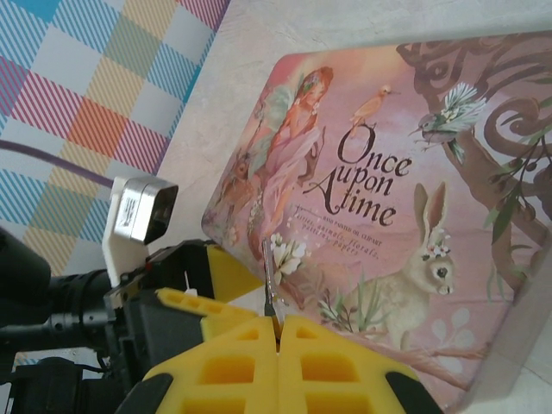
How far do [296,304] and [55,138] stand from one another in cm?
61.9

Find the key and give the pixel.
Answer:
(268,275)

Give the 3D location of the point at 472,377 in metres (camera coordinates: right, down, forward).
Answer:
(0.079, 0.067, 0.132)

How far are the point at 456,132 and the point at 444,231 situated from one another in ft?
0.169

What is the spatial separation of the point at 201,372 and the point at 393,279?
0.125 metres

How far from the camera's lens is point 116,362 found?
0.660ft

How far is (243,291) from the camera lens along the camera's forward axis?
304mm

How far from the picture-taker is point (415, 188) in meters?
0.175

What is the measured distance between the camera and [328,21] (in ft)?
1.395

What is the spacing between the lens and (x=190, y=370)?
2.59 inches

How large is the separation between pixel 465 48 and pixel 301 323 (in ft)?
0.577

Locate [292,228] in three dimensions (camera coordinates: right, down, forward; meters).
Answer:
(0.014, 0.014, 0.231)

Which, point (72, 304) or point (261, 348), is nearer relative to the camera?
point (261, 348)

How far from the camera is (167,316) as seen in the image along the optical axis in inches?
7.17

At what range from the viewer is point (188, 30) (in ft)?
2.405

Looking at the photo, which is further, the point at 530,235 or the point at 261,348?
the point at 530,235

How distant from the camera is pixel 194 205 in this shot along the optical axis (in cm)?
52.4

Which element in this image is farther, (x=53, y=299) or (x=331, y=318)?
(x=53, y=299)
